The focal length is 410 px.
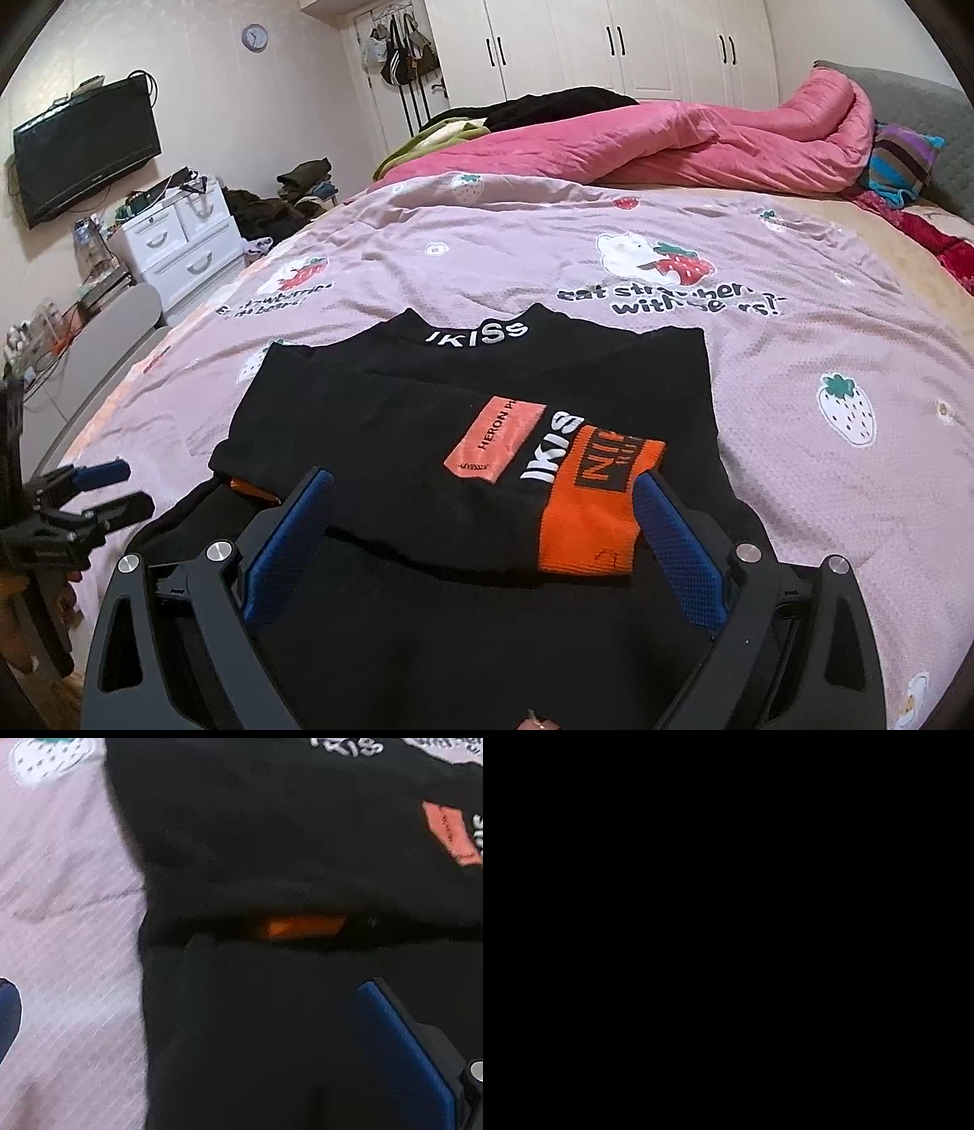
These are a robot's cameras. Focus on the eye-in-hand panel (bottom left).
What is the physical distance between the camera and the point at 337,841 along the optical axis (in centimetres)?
24.1

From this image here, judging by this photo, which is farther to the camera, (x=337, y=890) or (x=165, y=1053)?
(x=337, y=890)

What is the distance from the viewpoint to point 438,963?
212 millimetres

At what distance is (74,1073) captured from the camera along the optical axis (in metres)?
0.142

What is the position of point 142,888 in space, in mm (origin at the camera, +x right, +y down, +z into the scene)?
(-51, -23, 208)

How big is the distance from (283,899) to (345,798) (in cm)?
12.9

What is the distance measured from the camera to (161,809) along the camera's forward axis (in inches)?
8.57

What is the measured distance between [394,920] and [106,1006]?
0.149 m

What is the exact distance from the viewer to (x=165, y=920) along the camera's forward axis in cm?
18.2

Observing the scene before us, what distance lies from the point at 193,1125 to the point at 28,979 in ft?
0.306

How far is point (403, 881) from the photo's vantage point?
0.754 ft

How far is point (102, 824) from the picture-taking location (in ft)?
0.727

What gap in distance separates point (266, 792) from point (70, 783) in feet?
0.418

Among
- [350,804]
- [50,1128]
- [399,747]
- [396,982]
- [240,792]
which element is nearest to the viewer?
[50,1128]

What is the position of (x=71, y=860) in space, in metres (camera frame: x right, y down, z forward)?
(-0.089, -0.038, 0.201)

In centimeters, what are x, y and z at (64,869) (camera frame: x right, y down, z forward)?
(-9.1, -3.2, 19.7)

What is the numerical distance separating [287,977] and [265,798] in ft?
0.401

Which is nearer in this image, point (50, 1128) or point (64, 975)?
point (50, 1128)

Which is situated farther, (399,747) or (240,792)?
(399,747)

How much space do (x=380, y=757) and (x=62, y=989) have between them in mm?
336

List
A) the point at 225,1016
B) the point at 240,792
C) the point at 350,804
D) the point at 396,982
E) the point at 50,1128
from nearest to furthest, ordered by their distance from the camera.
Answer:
1. the point at 50,1128
2. the point at 225,1016
3. the point at 396,982
4. the point at 240,792
5. the point at 350,804

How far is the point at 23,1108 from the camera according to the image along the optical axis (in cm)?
12.8

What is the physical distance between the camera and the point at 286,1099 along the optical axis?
0.144 meters
